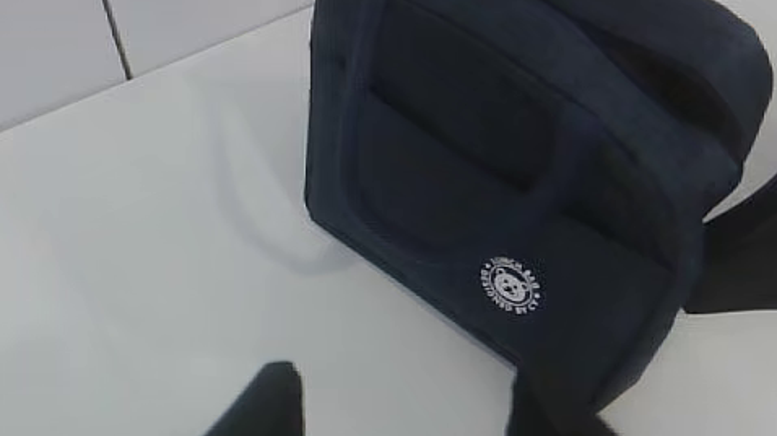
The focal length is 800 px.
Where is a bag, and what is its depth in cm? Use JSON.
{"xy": [537, 109], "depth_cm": 33.4}
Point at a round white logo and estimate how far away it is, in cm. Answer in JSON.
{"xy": [511, 285], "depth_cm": 41.1}
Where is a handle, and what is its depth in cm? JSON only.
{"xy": [558, 184], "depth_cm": 34.8}
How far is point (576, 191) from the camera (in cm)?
34.4
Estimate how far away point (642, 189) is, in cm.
32.4
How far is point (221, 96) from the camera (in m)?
0.592
